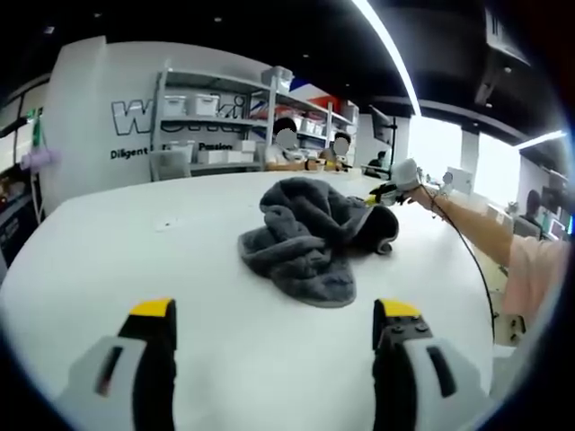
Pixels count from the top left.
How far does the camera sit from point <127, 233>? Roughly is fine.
30 centimeters
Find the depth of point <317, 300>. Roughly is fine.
20 centimeters
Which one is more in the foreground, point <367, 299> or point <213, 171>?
Point <367, 299>
